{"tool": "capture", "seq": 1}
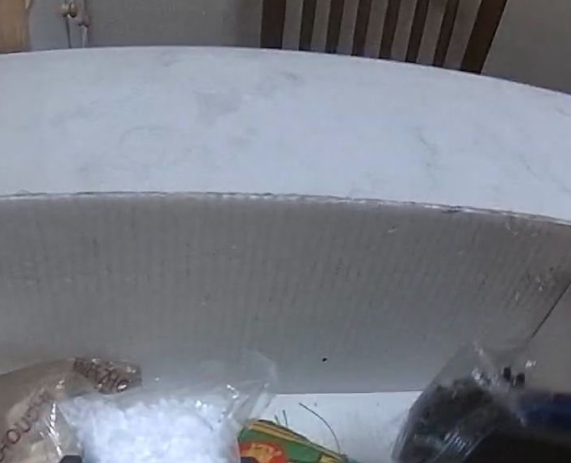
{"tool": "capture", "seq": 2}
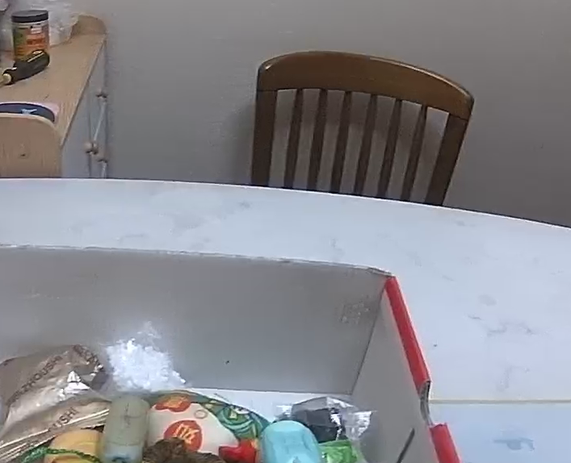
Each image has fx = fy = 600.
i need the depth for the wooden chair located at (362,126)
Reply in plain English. The camera is separated from the wooden chair located at (362,126) by 1.259 m.
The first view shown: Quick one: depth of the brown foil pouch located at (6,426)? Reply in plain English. Along the camera's viewing axis, the brown foil pouch located at (6,426) is 0.177 m out.
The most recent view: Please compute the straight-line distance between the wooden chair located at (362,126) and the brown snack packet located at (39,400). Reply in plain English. The straight-line distance between the wooden chair located at (362,126) and the brown snack packet located at (39,400) is 1.042 m.
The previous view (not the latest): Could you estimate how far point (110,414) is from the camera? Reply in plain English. Point (110,414) lies at roughly 0.148 m from the camera.
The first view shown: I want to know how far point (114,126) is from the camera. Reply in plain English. The estimated depth of point (114,126) from the camera is 0.375 m.
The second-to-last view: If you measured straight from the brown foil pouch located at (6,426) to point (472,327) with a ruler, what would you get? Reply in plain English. A straight line from the brown foil pouch located at (6,426) to point (472,327) would be 0.182 m long.
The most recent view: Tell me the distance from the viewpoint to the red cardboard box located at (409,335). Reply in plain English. The depth at the red cardboard box located at (409,335) is 0.325 m.
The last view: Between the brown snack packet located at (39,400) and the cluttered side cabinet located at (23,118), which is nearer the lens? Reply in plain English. Comparing the cluttered side cabinet located at (23,118) and the brown snack packet located at (39,400), the smaller distance from the camera belongs to the brown snack packet.
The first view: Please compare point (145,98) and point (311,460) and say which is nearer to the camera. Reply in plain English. Of point (145,98) and point (311,460), nearest the camera position is point (311,460).
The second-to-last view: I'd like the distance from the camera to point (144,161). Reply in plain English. Point (144,161) sits 0.354 m from the camera.
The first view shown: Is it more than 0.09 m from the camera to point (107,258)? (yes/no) yes
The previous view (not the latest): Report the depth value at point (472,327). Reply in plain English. Point (472,327) is at a depth of 0.237 m.
